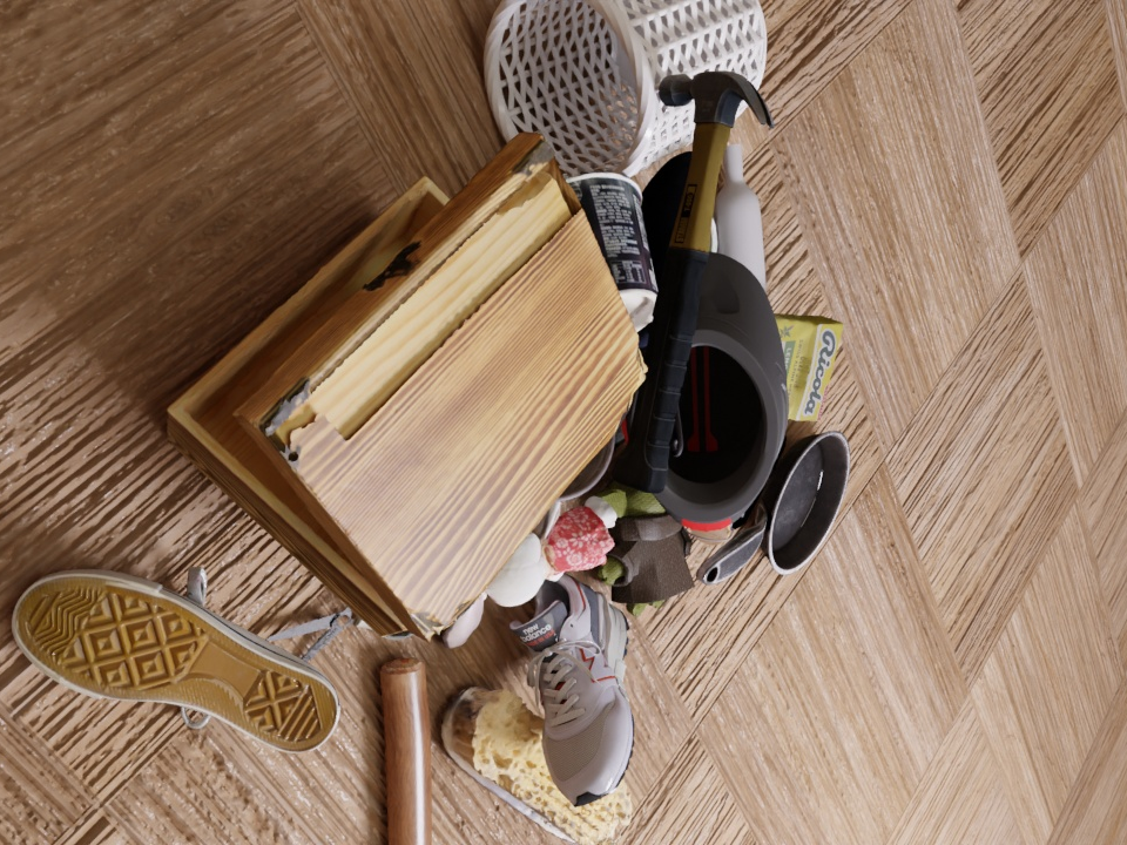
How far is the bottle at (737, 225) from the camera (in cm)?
121.8
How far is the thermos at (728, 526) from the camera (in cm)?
118.2
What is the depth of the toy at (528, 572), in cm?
98.7
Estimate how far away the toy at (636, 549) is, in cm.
112.9
